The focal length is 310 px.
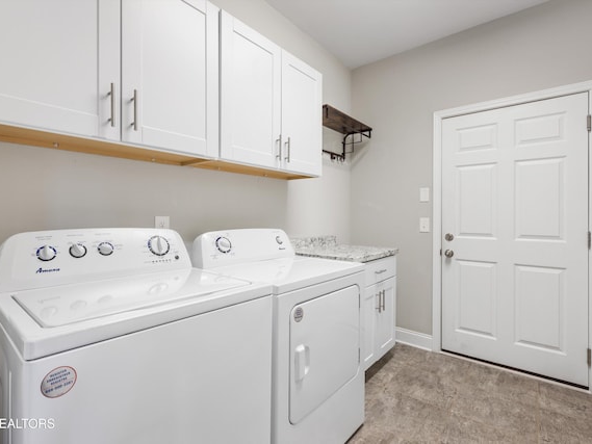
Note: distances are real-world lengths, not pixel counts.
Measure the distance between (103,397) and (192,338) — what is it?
24cm

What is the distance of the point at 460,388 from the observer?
6.84 ft

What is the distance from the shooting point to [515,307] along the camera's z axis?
91.8 inches

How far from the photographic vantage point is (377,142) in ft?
9.83

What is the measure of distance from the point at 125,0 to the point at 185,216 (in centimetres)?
99

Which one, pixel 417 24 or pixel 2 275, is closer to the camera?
pixel 2 275

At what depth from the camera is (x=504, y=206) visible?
2.36 metres

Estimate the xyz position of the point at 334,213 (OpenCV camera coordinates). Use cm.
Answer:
(37, -8, 296)

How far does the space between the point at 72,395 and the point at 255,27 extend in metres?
2.28

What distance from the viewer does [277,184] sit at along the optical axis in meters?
2.32

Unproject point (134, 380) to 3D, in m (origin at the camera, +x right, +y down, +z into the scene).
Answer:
(-0.40, 0.39, 0.76)

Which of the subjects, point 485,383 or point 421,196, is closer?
point 485,383

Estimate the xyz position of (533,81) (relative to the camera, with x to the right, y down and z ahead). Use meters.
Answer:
(1.72, -1.02, 2.24)

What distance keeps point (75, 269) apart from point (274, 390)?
2.75 feet

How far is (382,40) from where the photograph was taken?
104 inches

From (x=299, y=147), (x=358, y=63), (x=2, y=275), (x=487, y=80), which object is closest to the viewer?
(x=2, y=275)

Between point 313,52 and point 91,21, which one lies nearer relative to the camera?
point 91,21

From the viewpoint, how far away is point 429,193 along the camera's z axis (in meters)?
2.69

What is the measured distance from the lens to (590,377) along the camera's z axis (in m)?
2.04

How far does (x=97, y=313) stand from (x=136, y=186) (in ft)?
2.93

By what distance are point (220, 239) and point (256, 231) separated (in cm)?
29

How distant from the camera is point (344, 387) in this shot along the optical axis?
59.6 inches

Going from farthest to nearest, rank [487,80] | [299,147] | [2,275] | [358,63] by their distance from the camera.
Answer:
[358,63] > [487,80] > [299,147] > [2,275]
